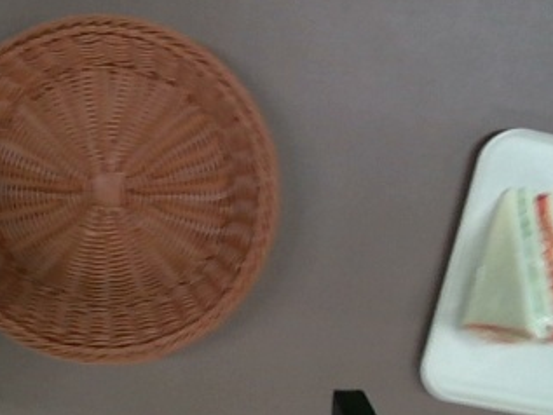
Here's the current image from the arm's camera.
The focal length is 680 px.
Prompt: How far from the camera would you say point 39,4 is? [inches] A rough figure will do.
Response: about 22 in

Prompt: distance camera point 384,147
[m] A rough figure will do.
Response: about 0.63 m

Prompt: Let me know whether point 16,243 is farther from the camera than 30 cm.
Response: yes

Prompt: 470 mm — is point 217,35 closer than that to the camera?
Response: no

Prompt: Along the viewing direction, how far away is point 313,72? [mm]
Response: about 605 mm

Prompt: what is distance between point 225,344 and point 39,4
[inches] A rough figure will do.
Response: about 14 in

